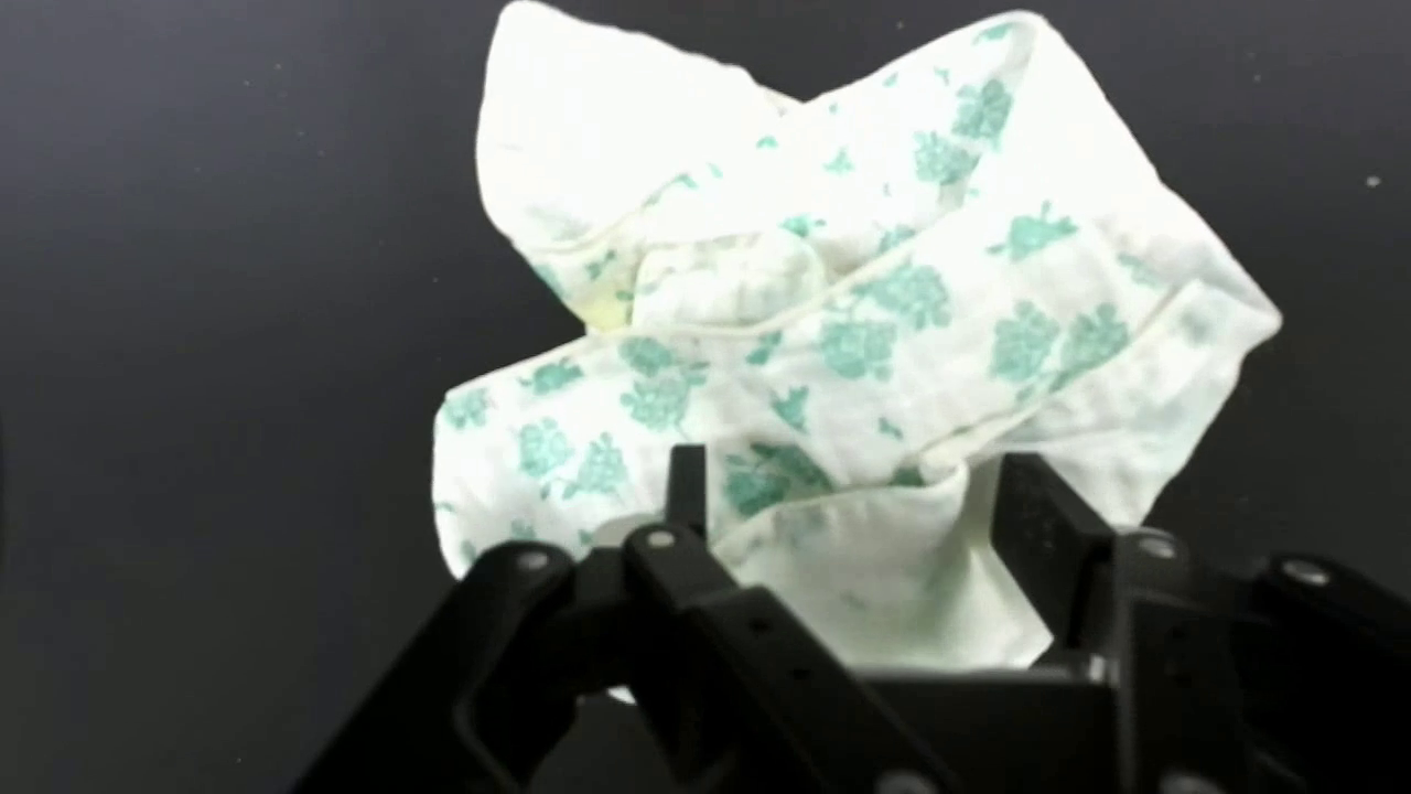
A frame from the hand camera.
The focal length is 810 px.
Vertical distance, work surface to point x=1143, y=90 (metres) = 0.000
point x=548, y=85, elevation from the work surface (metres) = 0.034
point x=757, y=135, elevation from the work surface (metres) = 0.023
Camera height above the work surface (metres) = 0.192
